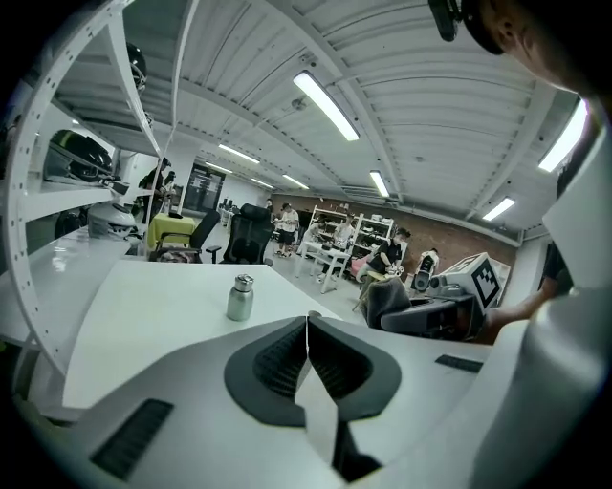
Query: I want to know how far point column 234, row 130 is from the camera. (Unit: feet) No need to be exact.
Result: Roughly 9ft.
Query: which one is more distant point column 405, row 162 or point column 199, row 258
Result: Point column 405, row 162.
Query: What's the camera depth reading for point column 191, row 184, in feet? No need to be exact.
Result: Roughly 15ft.
Query: Range to point column 303, row 254, in feet? No need to be exact.
Result: Roughly 10ft.
Query: Is point column 240, row 240 in front of point column 181, row 296, as seen from the camera? Answer yes or no.
Result: No.
